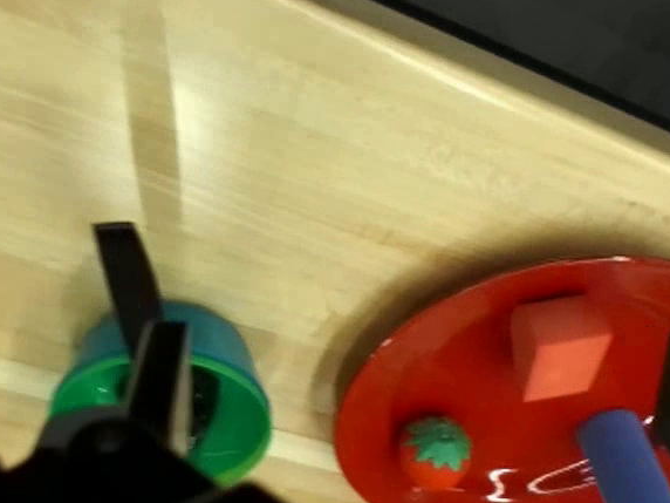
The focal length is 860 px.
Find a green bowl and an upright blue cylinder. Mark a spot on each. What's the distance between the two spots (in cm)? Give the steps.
Green bowl: at (237, 420), depth ≈ 47.7 cm
Upright blue cylinder: at (627, 477), depth ≈ 50.1 cm
Offset across the image ≈ 23.0 cm
Depth offset = 50.1 - 47.7 = 2.4 cm
Total distance = sqrt(offset across the image^2 + depth offset^2) = sqrt(23.0^2 + 2.4^2) = 23.1 cm
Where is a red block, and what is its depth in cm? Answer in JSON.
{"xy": [561, 346], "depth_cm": 43.6}
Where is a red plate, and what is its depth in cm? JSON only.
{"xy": [480, 332], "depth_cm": 48.3}
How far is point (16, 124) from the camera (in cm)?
39.1
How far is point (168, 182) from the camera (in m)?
0.41
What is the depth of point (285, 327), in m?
0.48
